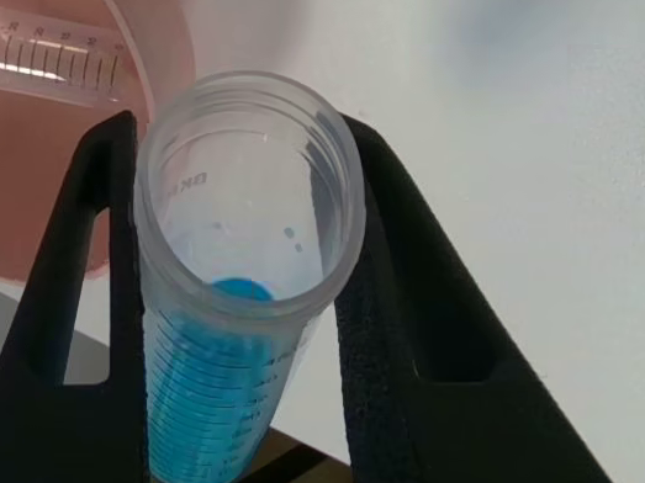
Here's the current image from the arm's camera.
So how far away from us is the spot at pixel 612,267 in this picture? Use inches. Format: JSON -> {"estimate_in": 11.2}
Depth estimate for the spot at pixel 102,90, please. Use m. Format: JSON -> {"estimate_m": 0.264}
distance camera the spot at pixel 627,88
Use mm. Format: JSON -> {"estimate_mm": 250}
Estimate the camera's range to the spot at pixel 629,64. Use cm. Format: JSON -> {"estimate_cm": 24.6}
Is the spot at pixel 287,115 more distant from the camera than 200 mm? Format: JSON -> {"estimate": false}
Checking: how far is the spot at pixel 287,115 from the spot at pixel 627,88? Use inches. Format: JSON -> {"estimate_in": 6.7}
